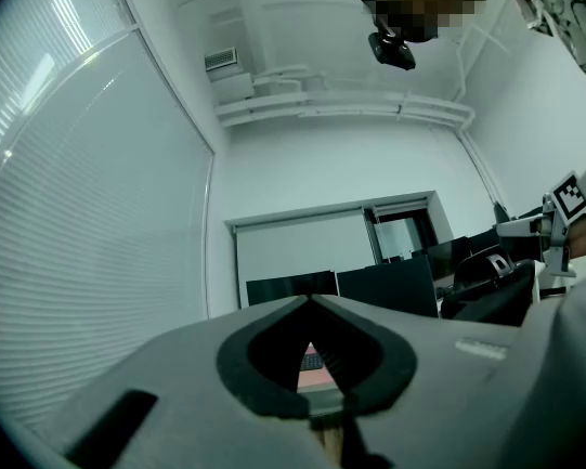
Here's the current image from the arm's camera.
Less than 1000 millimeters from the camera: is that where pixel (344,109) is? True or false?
false

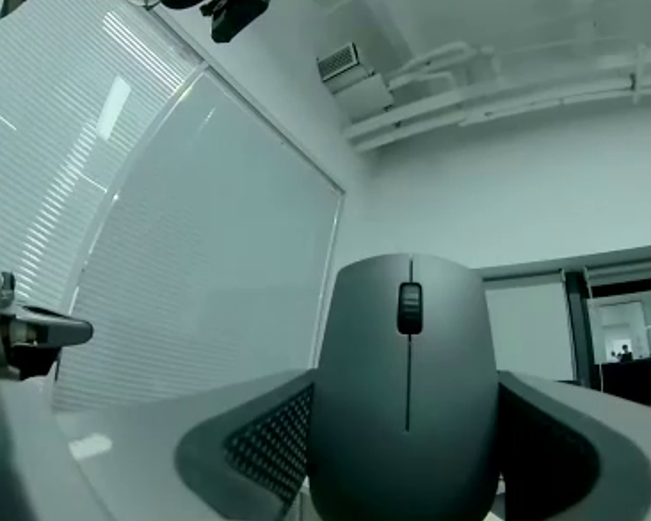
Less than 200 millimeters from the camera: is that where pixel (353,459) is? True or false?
true

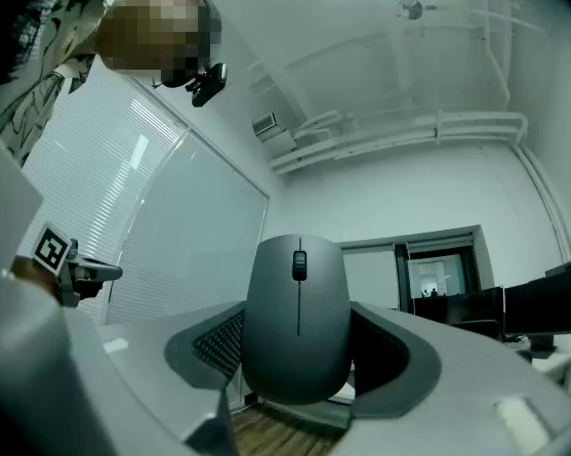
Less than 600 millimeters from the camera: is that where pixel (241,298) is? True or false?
false

